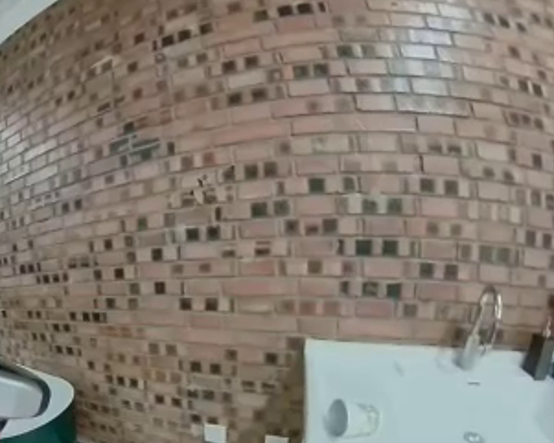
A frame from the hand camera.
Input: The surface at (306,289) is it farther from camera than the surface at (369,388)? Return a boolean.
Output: True
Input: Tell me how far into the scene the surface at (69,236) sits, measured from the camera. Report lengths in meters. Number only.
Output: 0.974
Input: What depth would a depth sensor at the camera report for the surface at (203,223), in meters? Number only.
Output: 0.934
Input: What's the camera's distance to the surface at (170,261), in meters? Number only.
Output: 0.934
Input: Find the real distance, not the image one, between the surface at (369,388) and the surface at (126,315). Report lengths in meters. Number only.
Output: 0.884
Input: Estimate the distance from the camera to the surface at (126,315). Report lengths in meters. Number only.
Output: 0.934
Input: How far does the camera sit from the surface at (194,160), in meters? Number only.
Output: 0.950
